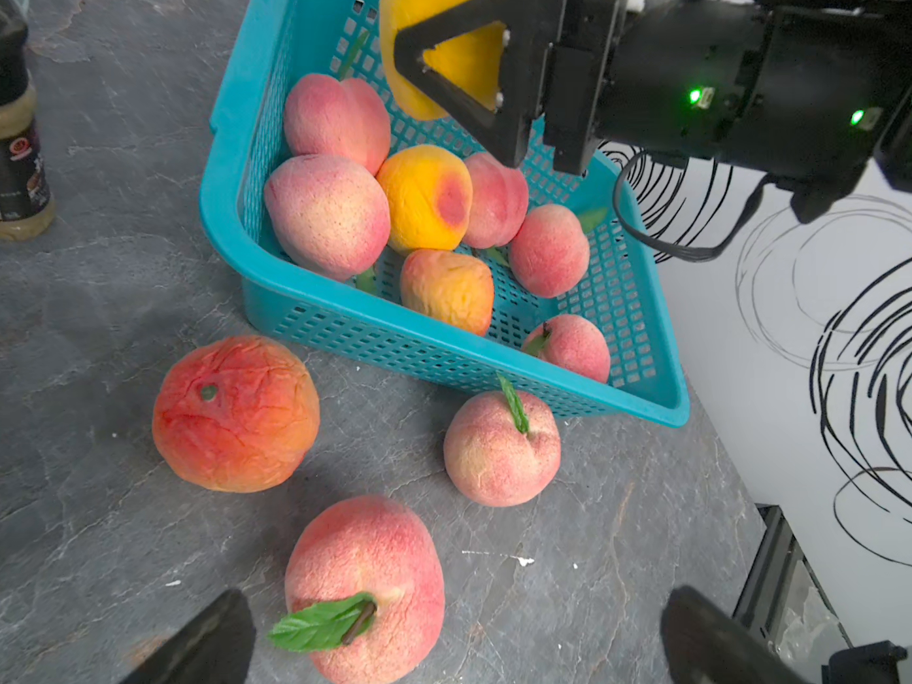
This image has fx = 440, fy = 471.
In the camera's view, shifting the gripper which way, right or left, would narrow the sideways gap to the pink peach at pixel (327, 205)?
left

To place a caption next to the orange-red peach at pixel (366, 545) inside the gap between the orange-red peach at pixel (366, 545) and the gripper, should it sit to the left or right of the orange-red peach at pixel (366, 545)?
right

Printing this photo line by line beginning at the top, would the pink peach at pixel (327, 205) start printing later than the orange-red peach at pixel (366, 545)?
no

